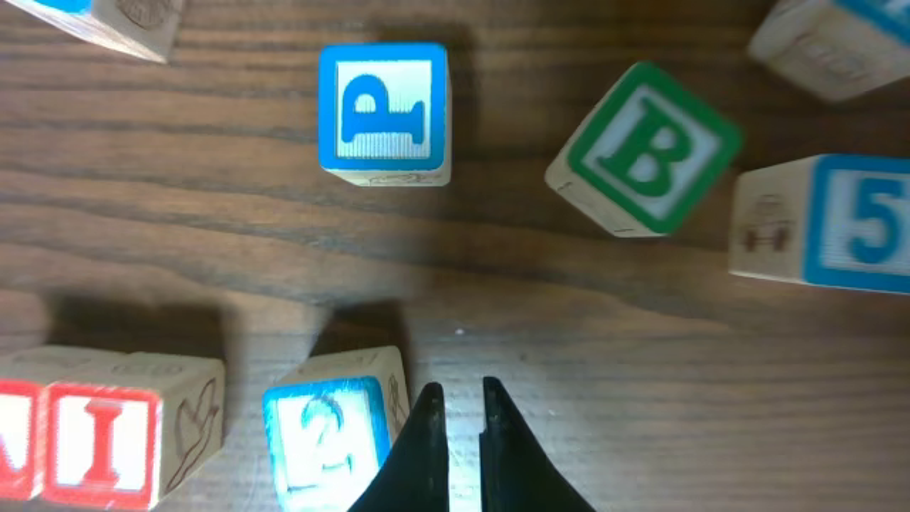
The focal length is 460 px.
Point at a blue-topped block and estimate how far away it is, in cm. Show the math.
Location: (822, 205)
Edge pixels: (820, 157), (820, 285)
Apparent size = 285 − 157 = 128 px
True size ≈ 2.9 cm
Depth = focal length × true size / apparent size = 460 × 2.9 / 128 = 10.4 cm
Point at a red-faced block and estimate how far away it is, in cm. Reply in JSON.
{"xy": [134, 420], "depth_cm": 11.2}
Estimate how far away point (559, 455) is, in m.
0.138
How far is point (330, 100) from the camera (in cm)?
10.7
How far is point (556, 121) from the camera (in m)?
0.135
